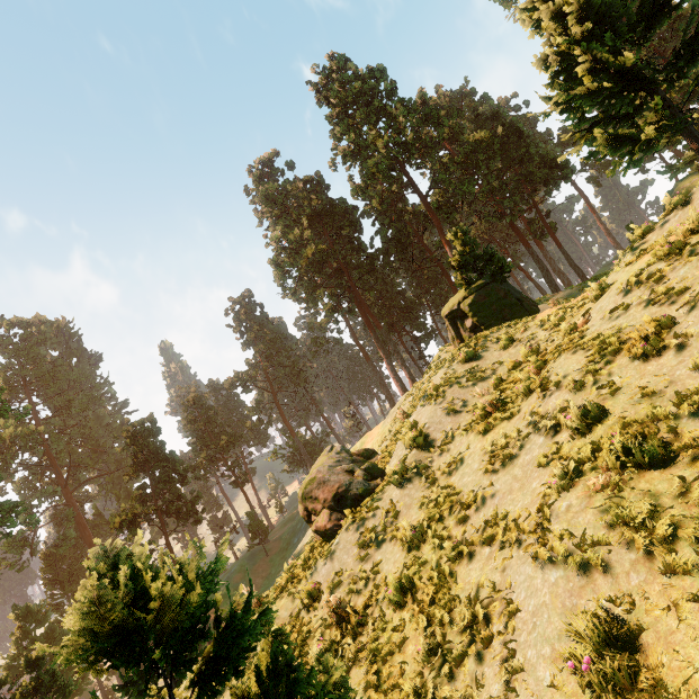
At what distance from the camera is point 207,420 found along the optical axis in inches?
2060

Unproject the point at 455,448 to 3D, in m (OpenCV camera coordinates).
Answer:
(2.94, 2.75, 10.00)

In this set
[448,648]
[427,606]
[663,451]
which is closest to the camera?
[663,451]

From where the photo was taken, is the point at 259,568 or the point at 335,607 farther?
the point at 259,568

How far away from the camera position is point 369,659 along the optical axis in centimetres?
647

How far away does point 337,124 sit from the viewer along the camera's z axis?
34528 mm

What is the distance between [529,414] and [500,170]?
4008cm

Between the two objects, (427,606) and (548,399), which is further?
(548,399)

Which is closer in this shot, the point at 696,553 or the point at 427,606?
the point at 696,553

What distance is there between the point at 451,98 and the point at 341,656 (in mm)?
73366

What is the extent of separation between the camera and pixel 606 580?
13.1 feet

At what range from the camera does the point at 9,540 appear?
43486mm

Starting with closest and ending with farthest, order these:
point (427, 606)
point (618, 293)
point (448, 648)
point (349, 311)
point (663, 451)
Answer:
point (663, 451)
point (448, 648)
point (427, 606)
point (618, 293)
point (349, 311)

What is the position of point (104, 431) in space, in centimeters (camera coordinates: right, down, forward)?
(-4196, 1403, 6134)

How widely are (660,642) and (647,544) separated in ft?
3.14

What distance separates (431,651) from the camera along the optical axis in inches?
226

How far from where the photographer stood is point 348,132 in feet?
113

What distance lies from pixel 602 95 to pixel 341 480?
15348 mm

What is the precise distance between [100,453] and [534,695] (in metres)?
77.4

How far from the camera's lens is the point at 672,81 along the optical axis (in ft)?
40.3

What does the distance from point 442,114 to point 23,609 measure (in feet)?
242

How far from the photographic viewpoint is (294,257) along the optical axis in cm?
4880

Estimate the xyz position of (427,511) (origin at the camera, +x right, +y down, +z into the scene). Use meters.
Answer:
(1.88, 3.92, 8.70)
